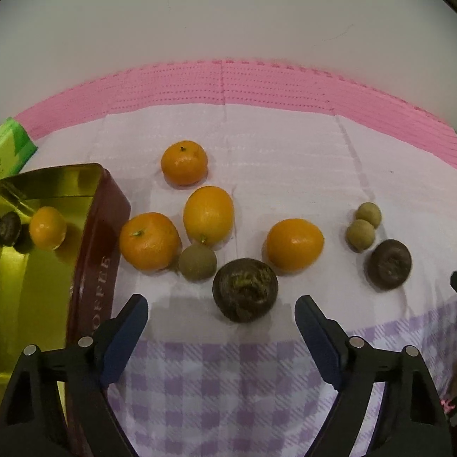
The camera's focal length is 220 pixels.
1. what is distance of the dark fruit seen at (245, 290) to the camera
[A] 0.123 m
[B] 0.031 m
[C] 0.061 m
[D] 0.246 m
[A] 0.123 m
2. Quick one: is the dark fruit seen at (245, 290) under 0.03 m wide?
[A] Yes
[B] No
[B] No
3. Estimate the distance from the camera to the tin seen at (99, 267).
[A] 0.423 m
[B] 0.229 m
[C] 0.124 m
[C] 0.124 m
